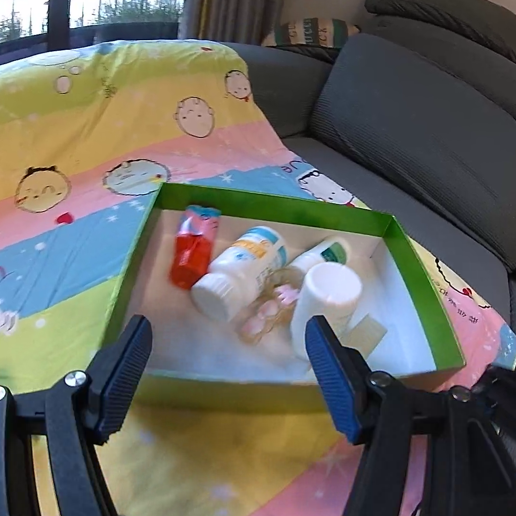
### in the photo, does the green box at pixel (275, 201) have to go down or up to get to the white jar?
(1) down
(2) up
1

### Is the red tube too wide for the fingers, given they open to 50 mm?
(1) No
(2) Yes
1

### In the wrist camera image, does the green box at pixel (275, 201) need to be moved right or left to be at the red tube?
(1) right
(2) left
2

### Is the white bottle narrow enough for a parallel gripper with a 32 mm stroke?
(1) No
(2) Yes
1

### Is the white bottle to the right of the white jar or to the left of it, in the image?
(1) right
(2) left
2

